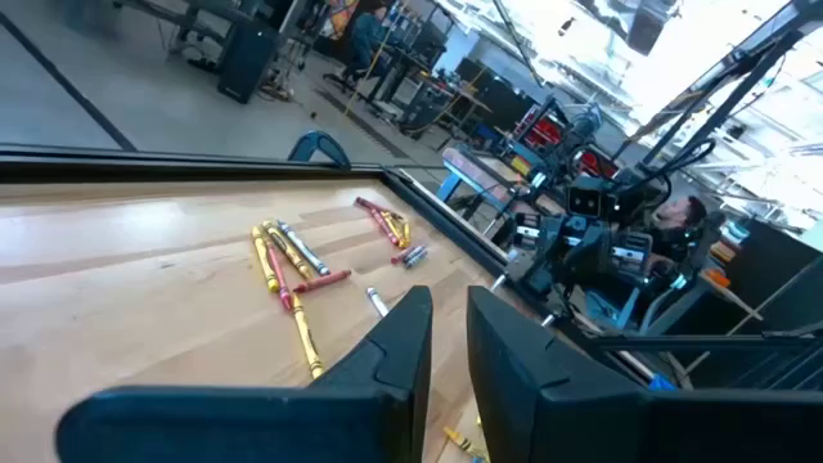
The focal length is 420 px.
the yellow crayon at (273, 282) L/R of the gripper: Left.
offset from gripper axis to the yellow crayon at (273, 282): 5.5 inches left; 4.5 inches down.
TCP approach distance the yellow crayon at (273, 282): 9.6 inches.
